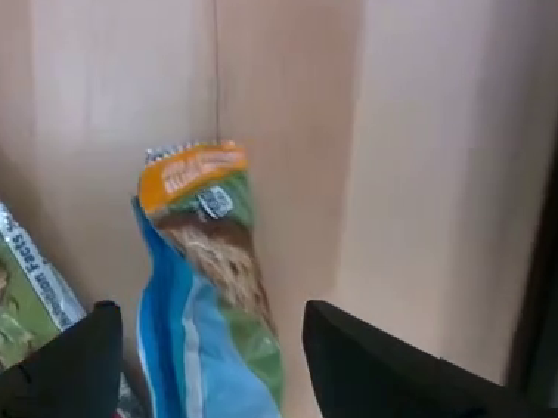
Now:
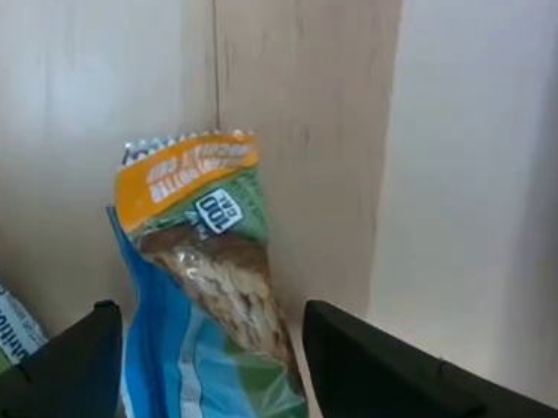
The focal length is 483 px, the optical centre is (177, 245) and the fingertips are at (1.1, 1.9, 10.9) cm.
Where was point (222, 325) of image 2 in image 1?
[215, 285]
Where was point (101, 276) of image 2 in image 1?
[125, 248]
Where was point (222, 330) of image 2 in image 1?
[215, 289]
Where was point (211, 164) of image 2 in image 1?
[210, 167]
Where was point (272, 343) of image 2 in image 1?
[253, 302]
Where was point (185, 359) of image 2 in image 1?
[187, 317]
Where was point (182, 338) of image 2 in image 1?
[185, 301]
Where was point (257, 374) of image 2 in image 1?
[242, 326]
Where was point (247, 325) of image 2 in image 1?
[234, 286]
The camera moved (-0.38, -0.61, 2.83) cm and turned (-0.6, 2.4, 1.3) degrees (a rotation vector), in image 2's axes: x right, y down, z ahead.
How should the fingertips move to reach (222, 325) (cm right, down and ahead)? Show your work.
Match in image 1: (215, 285)
Lens distortion: small
Without the rotation = (215, 285) rotated by (0.6, -2.4, -1.3) degrees = (196, 279)
Disparity in y = 279 - 325 = -46 px
Pixels from centre = 279 - 245 = 34 px
Depth = (focal length * move down - pixels from centre * move ahead) / disparity = (483 * (-0.61) - 34 * 2.83) / (-46) = (-294.63 - 96.22) / (-46) = -390.85 / (-46) = 8.5 cm
Right of the camera = (x - centre x) * depth / focal length = (222 - 177) * 8.5 / 483 = 0.8 cm
Down from the camera = (y - centre y) * depth / focal length = (325 - 245) * 8.5 / 483 = 1.4 cm
From the fingertips = (right, down, depth) - fingertips = (0.8, 1.4, 8.5) - (1.1, 1.9, 10.9) = (-0.3, -0.5, -2.4) cm
Between the fingers? maybe
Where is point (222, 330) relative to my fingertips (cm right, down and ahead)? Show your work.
Match in image 1: (215, 289)
Lens distortion: small
Without the rotation = (215, 289) rotated by (0.6, -2.4, -1.3) degrees = (196, 283)
Disparity in y = 283 - 330 = -47 px
Pixels from centre = 283 - 245 = 38 px
Depth = (focal length * move down - pixels from centre * move ahead) / disparity = (483 * (-0.61) - 38 * 2.83) / (-47) = (-294.63 - 107.54) / (-47) = -402.17 / (-47) = 8.6 cm
Right of the camera = (x - centre x) * depth / focal length = (222 - 177) * 8.6 / 483 = 0.8 cm
Down from the camera = (y - centre y) * depth / focal length = (330 - 245) * 8.6 / 483 = 1.5 cm
From the fingertips = (right, down, depth) - fingertips = (0.8, 1.5, 8.6) - (1.1, 1.9, 10.9) = (-0.3, -0.4, -2.3) cm
Between the fingers? maybe
